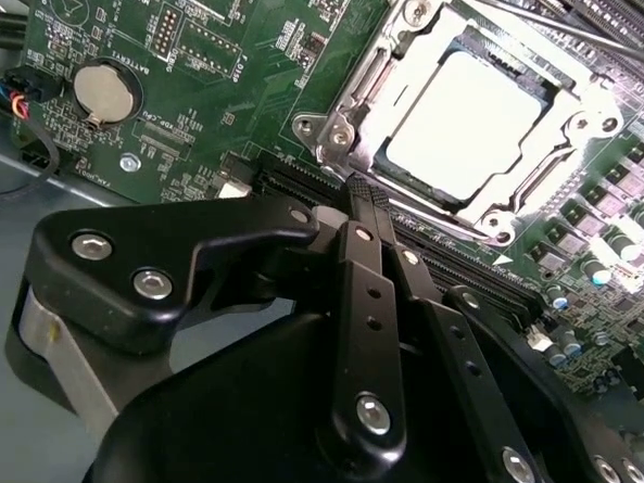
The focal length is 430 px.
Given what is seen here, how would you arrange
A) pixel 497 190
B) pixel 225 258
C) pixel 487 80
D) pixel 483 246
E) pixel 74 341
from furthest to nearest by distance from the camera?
pixel 483 246 > pixel 497 190 > pixel 487 80 > pixel 225 258 > pixel 74 341

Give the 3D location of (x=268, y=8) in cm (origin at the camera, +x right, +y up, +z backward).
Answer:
(-1.7, 7.4, -13.5)

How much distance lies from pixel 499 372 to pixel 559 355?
13.1 centimetres

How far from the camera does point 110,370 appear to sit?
6.6 cm

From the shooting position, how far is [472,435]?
0.07 meters

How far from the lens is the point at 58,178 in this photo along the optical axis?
16.5 cm

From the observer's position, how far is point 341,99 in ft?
0.48

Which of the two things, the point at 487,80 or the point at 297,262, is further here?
the point at 487,80

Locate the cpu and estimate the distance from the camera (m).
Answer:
(465,123), 0.145 m

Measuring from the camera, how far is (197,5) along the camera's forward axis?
136 mm

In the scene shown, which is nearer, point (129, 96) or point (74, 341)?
point (74, 341)

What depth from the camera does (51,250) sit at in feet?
0.22

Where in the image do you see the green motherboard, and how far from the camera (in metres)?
(215, 53), 0.144 metres

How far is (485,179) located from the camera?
6.23 inches

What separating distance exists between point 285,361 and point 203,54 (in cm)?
11.4

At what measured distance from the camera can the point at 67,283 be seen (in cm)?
6.7

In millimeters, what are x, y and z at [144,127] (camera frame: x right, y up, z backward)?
(-65, 42, -159)

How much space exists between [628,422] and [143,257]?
0.24 m

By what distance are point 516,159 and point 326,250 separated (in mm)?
86
